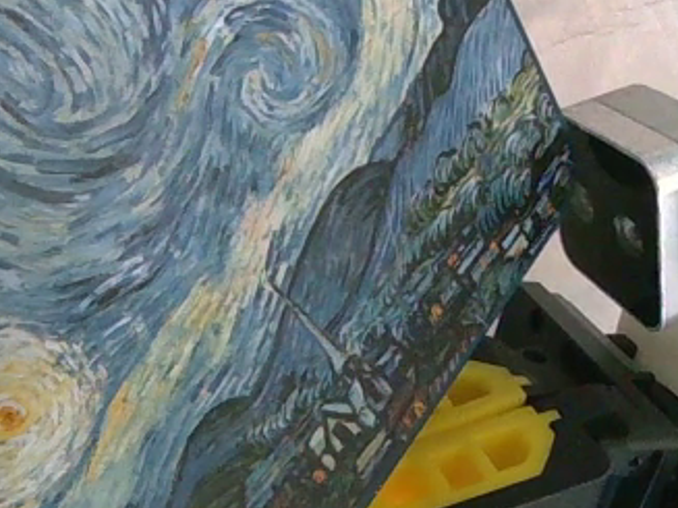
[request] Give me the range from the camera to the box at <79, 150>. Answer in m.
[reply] about 0.102 meters
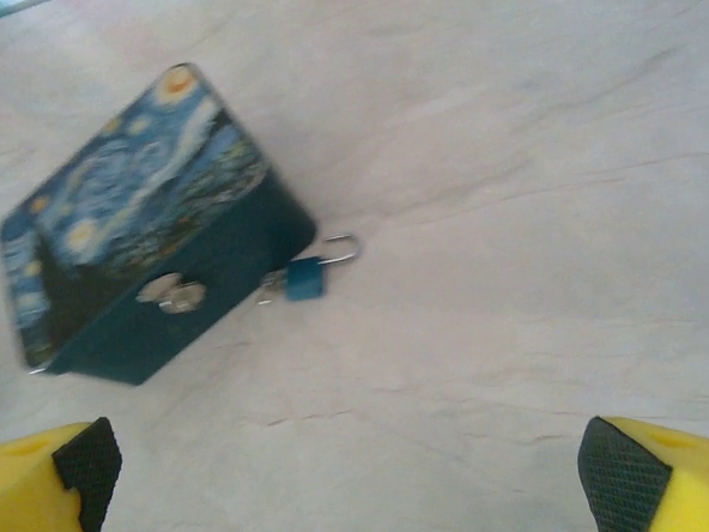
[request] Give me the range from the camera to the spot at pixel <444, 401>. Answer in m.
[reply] about 0.237 meters
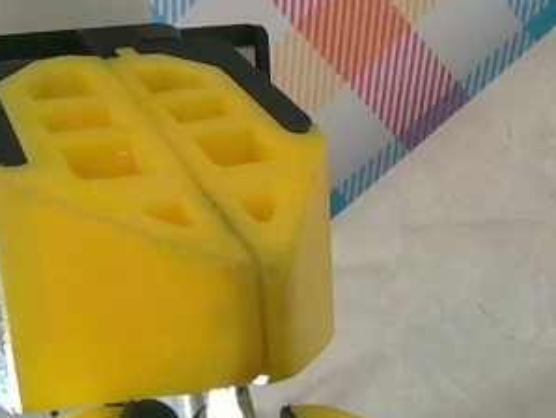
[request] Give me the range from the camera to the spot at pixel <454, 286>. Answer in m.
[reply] about 0.597 meters
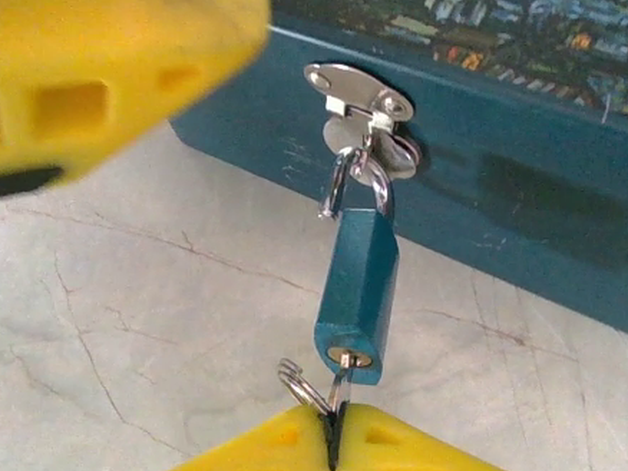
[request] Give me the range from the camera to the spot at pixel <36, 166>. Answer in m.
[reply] about 0.076 meters
